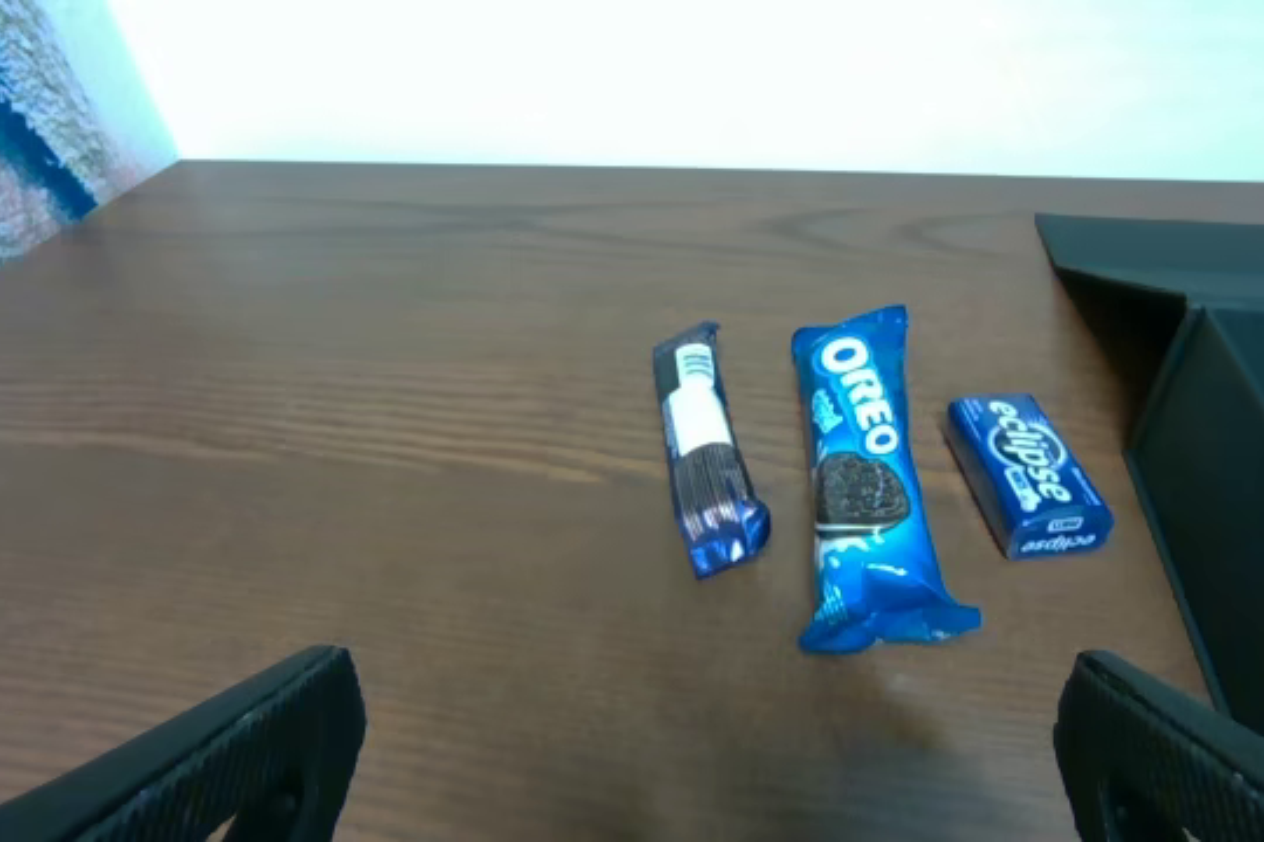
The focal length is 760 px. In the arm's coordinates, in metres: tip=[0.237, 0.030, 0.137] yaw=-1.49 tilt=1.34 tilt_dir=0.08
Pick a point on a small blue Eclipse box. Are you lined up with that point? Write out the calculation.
Small blue Eclipse box: at (1049, 515)
Spot straight below the gripper: below the image
Offset right in the image ~ 0.129 m
Offset up in the image ~ 0.145 m
Image right, in the arm's axes = (cos(yaw), sin(yaw)) = (cos(-1.49), sin(-1.49)) = (0.081, -0.997)
Image up, in the arm's axes = (-sin(yaw), cos(yaw)) = (0.997, 0.081)
Move = offset right * image right + offset up * image up = 0.129 * (0.081, -0.997) + 0.145 * (0.997, 0.081) = (0.155, -0.117) m
Target = tip + move = (0.237, 0.030) + (0.155, -0.117) = (0.392, -0.087) m
Distance to move = sqrt(0.155**2 + (-0.117)**2) = 0.194 m
Lined up (within 0.02 m)? 0.194 >= 0.02, so no
